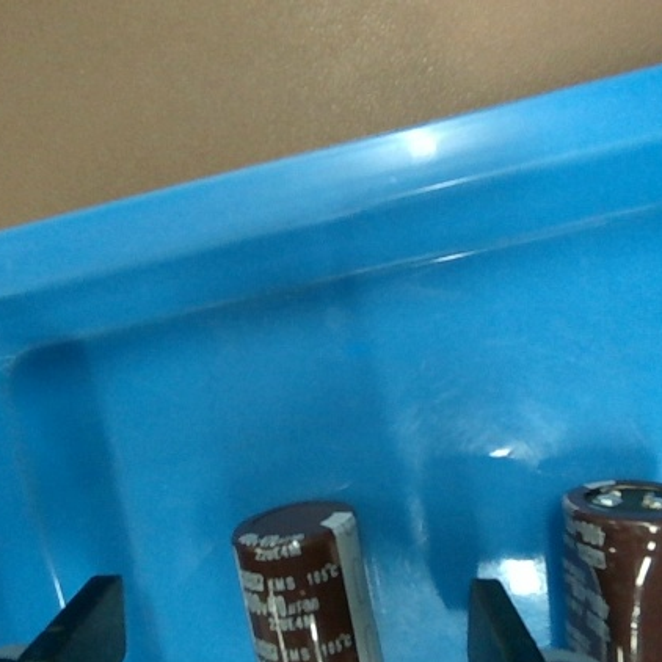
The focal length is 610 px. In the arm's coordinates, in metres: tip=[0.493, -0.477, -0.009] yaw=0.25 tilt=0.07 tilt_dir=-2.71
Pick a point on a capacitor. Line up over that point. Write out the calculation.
Capacitor: pixel (306, 620)
Spot straight below the gripper: (296, 613)
Offset right in the picture ≈ 0.007 m
Offset up in the picture ≈ 0.015 m
Picture right, in the arm's axes = (cos(yaw), sin(yaw)) = (cos(0.25), sin(0.25)) = (0.969, 0.247)
Picture up, in the arm's axes = (-sin(yaw), cos(yaw)) = (-0.247, 0.969)
Move = offset right × picture right + offset up × picture up = 0.007 × (0.969, 0.247) + 0.015 × (-0.247, 0.969) = (0.003, 0.016) m
Goal = tip + move = (0.493, -0.477) + (0.003, 0.016) = (0.496, -0.461) m
Length of the move = √(0.003² + 0.016²) = 0.016 m
Already lined up (within 0.02 m)? 0.016 < 0.02, so yes
